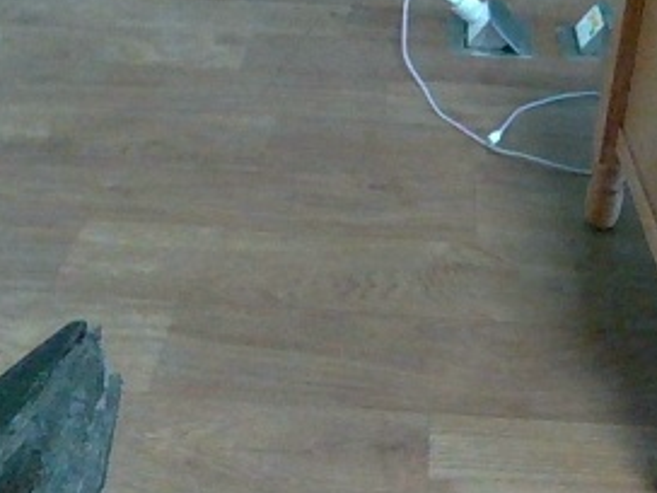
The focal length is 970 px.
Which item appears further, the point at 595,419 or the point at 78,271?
the point at 78,271

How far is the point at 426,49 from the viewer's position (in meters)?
1.338

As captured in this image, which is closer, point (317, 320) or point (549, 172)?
point (317, 320)

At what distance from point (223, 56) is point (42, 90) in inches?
9.51

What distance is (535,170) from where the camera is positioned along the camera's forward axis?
109.5 centimetres

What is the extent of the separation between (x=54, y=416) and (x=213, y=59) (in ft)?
4.167

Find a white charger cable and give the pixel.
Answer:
[479, 22]

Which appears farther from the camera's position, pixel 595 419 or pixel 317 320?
pixel 317 320

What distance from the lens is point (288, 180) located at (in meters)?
1.090

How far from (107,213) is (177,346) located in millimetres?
221

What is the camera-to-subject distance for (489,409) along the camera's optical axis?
2.669 ft

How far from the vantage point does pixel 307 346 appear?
34.75 inches

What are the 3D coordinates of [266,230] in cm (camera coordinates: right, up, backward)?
(-6.3, 1.8, -101.5)

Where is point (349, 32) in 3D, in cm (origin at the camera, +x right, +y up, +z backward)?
(3.0, 31.0, -138.1)

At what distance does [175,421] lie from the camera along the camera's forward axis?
818 millimetres

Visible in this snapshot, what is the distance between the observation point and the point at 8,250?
99.7cm

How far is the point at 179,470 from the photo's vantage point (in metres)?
0.776

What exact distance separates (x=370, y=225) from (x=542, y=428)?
0.312 metres
